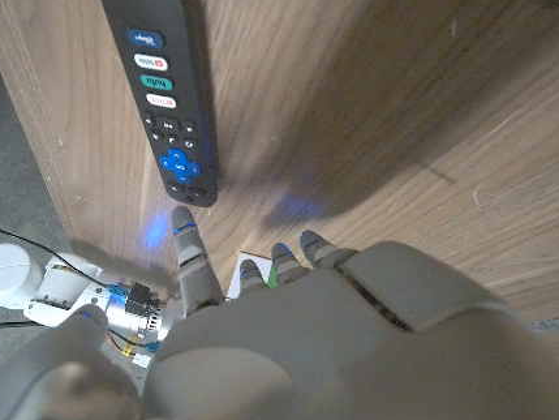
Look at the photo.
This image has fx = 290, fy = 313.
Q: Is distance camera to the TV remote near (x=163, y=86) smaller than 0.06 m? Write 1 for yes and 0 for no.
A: 0
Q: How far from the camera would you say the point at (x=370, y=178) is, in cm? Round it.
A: 19
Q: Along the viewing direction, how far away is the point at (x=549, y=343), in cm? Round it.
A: 30
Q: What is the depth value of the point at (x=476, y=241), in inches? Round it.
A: 8
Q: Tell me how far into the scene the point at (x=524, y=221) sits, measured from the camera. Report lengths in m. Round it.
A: 0.19
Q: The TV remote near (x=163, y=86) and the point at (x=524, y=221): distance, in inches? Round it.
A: 8
